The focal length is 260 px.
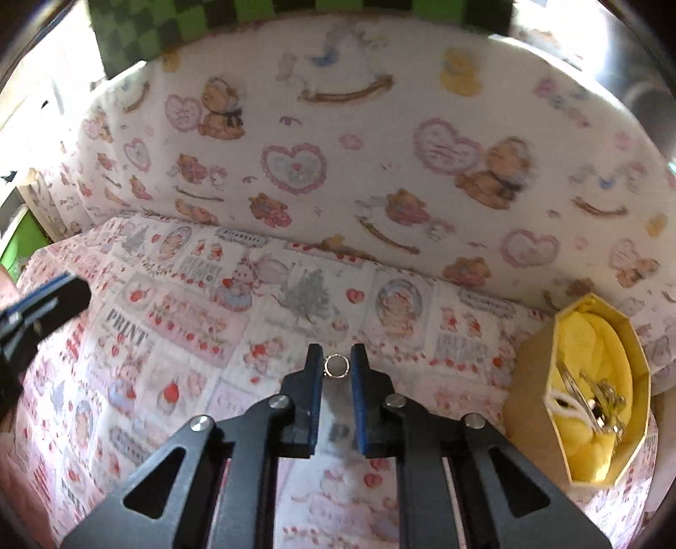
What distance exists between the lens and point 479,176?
9.2 cm

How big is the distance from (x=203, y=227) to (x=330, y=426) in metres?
0.17

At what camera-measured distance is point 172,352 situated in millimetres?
130

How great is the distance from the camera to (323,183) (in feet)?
0.41

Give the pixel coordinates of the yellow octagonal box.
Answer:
(592, 397)

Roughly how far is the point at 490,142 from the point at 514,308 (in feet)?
0.39

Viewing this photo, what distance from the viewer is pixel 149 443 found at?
0.10 m

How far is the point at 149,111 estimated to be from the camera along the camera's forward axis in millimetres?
99

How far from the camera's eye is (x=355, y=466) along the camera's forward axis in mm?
103

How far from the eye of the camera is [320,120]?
9.5cm

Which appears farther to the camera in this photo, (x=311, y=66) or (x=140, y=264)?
(x=140, y=264)

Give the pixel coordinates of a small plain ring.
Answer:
(336, 365)

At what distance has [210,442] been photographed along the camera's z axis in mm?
60

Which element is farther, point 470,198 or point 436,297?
point 436,297

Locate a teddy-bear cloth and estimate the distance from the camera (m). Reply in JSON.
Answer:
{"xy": [380, 161], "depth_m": 0.105}

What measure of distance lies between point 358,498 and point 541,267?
160mm

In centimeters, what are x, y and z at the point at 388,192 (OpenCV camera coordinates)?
(2.6, -4.5, 11.9)

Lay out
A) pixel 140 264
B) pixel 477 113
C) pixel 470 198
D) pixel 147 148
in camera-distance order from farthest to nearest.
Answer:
pixel 140 264
pixel 147 148
pixel 470 198
pixel 477 113

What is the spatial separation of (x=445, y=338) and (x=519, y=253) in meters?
0.07

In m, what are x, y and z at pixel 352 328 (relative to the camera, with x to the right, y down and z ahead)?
(0.009, 0.024, 0.143)

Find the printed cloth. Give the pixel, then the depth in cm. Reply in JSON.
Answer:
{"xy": [178, 321], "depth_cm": 14.1}
